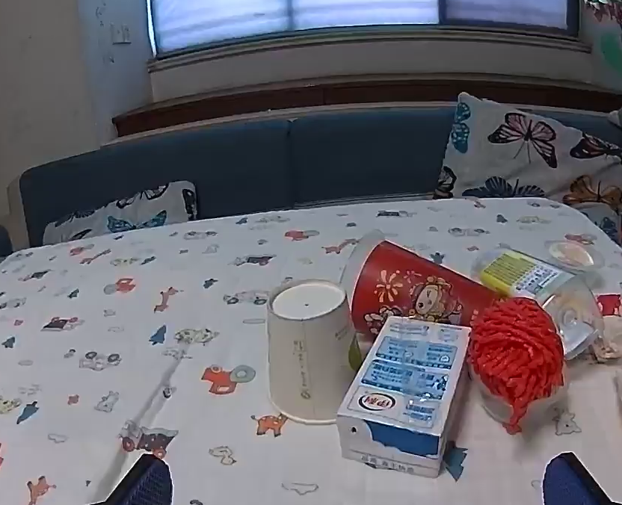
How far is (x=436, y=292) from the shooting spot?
1.073 feet

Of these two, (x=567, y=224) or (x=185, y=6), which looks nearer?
(x=567, y=224)

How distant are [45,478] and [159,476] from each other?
10.16 inches

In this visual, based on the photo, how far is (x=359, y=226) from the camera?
61.6cm

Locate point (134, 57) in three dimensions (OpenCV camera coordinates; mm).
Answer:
(-800, -908, 1855)

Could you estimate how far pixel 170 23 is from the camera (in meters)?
1.988

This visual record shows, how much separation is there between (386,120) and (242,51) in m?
0.966

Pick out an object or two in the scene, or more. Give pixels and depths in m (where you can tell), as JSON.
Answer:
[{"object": "red net", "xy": [516, 355]}, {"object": "upturned white paper cup", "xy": [306, 352], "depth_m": 0.281}, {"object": "blue-and-white milk carton", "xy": [404, 397], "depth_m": 0.260}]

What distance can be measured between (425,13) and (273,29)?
695 mm

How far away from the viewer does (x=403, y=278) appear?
13.29 inches

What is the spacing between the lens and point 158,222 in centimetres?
135.7

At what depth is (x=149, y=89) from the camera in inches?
79.58

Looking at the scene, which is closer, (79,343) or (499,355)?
(499,355)

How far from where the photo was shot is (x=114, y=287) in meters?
0.542

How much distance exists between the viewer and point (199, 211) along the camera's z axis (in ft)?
4.807

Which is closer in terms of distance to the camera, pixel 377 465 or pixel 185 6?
pixel 377 465

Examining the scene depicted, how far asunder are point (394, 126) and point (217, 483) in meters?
1.232

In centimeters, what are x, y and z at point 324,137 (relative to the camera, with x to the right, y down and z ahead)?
(3.7, -35.1, 136.9)
